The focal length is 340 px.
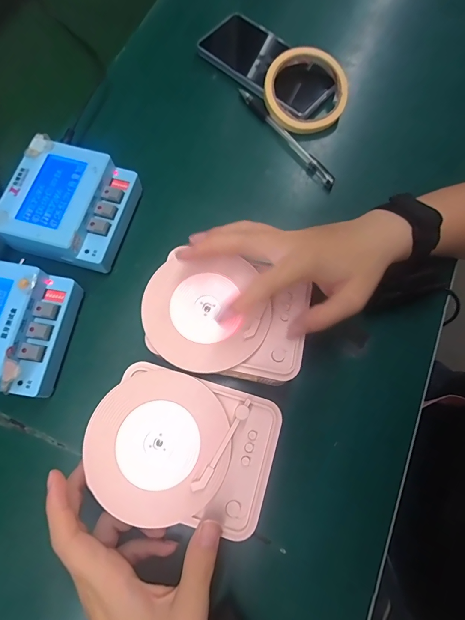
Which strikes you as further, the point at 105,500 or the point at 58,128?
the point at 58,128

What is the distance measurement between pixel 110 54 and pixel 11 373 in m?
0.525

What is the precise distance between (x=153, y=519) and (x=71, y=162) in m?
0.304

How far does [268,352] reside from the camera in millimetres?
268

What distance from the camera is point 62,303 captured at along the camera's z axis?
0.945ft

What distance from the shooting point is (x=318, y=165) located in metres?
0.363

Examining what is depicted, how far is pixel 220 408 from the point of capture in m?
0.249

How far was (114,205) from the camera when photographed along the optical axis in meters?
0.314

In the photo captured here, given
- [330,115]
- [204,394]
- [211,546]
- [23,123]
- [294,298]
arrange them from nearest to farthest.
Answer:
1. [211,546]
2. [204,394]
3. [294,298]
4. [330,115]
5. [23,123]

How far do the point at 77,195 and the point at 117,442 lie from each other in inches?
8.40

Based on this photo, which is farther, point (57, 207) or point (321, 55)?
point (321, 55)

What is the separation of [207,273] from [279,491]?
0.191m

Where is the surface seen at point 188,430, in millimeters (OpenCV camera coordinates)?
(-32, 88, 244)

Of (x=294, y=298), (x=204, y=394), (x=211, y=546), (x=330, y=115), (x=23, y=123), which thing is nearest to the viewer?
(x=211, y=546)

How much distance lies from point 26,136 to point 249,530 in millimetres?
528

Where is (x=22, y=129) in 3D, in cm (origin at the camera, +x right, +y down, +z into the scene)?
(-27.8, -23.9, 44.7)

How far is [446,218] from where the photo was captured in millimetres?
317

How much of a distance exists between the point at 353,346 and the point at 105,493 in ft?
0.760

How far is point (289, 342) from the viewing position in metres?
0.271

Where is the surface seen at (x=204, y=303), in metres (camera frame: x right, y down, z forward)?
(-0.023, -0.005, 0.273)

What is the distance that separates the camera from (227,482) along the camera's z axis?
23.8cm

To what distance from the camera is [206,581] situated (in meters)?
0.202

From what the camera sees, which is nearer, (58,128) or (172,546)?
(172,546)
